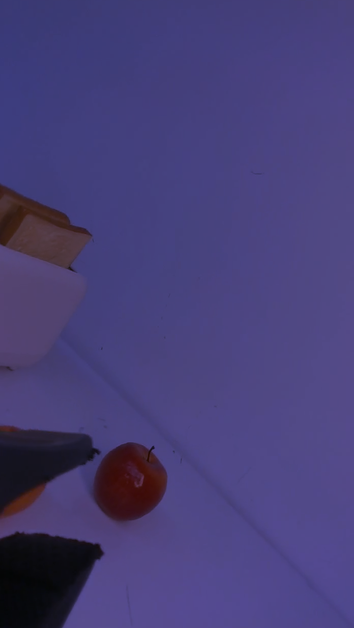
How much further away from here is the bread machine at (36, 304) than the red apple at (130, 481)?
about 84 mm
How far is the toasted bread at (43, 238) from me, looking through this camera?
about 544 mm
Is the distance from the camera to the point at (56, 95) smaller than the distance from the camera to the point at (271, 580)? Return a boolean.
false
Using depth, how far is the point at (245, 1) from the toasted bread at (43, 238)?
about 517 mm
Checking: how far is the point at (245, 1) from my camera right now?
about 734 mm
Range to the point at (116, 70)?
about 863 mm
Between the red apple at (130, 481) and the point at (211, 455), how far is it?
about 316 mm
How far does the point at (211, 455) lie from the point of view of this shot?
about 788 mm
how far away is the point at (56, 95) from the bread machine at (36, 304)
about 544 mm
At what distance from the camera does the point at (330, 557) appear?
about 708 mm
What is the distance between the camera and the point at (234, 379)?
about 781 mm
